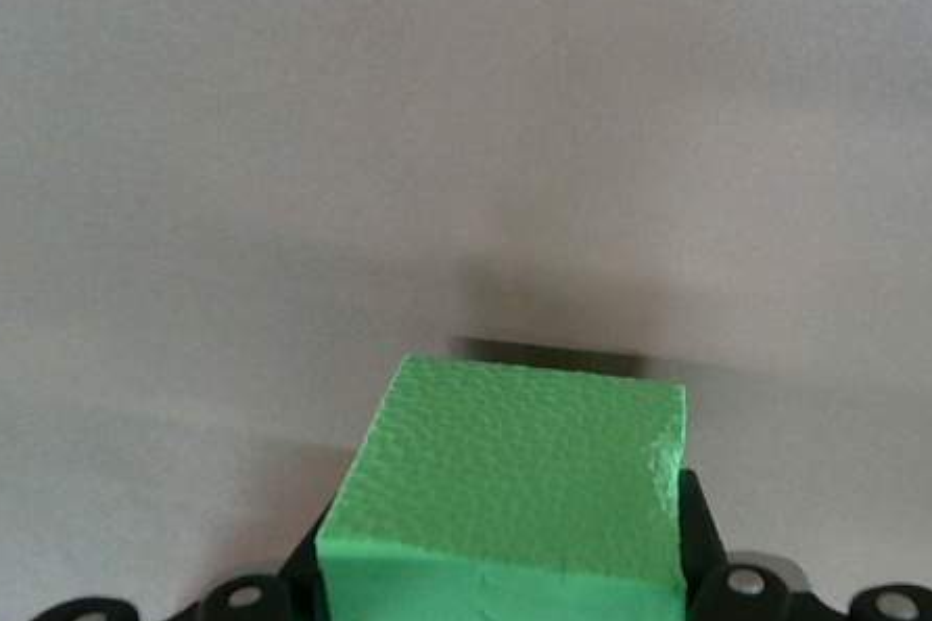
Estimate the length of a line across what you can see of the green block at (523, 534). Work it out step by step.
True size ≈ 5.6 cm
Endpoints: (318, 534), (678, 534)
Apparent size = 678 − 318 = 360 px
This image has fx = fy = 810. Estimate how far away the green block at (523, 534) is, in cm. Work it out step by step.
Depth = focal length × true size / apparent size = 810 × 5.6 / 360 = 12.6 cm
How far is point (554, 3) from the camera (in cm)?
15.5
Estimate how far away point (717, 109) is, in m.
0.161
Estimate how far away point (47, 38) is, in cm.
16.6
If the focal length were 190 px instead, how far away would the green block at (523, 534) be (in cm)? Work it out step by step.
Depth = focal length × true size / apparent size = 190 × 5.6 / 360 = 3.0 cm
